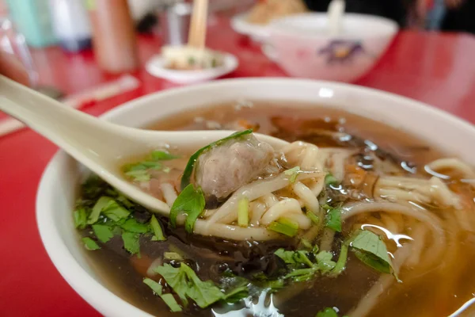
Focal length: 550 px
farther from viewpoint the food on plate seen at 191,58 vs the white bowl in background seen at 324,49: food on plate
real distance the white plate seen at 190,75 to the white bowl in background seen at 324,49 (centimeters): 16.4
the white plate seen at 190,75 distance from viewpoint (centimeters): 66.0
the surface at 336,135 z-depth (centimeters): 50.8
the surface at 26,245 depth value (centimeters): 42.5
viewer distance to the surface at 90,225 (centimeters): 41.0
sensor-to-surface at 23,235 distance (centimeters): 43.3
